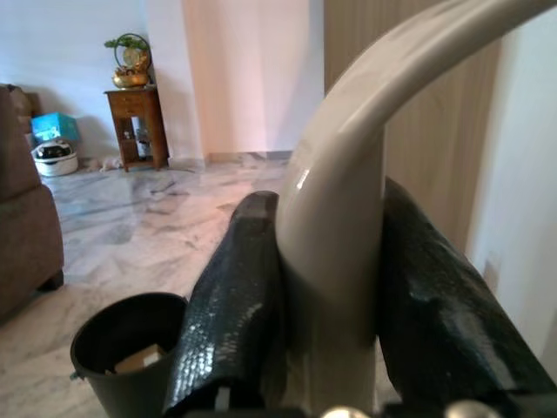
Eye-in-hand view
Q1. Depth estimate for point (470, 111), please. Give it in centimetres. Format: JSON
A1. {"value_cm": 94.9}

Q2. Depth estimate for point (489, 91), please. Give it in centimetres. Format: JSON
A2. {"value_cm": 92.8}

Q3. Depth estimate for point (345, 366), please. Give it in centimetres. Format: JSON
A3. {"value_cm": 7.5}

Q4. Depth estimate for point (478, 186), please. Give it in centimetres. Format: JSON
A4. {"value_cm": 101.2}

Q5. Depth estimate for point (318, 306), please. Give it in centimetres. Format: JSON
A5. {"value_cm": 6.9}

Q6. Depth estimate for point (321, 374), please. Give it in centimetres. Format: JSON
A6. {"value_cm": 7.6}

